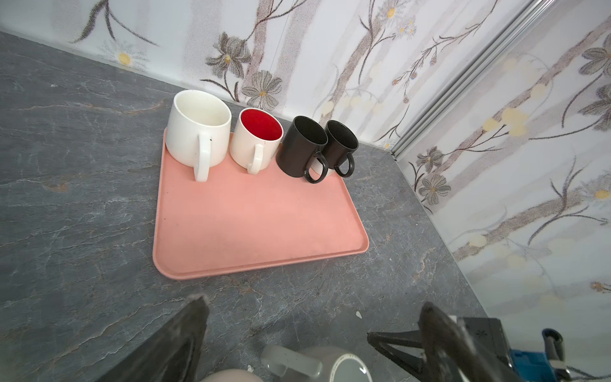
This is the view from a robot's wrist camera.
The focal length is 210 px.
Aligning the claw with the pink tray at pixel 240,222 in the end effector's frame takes 113 millimetres left and 113 millimetres down.
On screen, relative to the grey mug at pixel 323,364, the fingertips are higher.
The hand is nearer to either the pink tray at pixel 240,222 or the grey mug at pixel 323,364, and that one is the grey mug.
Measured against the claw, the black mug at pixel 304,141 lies left.
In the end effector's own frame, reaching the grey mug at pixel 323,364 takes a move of 12 millimetres right, 146 millimetres down and 52 millimetres forward.
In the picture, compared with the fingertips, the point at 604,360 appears lower.
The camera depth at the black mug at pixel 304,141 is 410 millimetres.
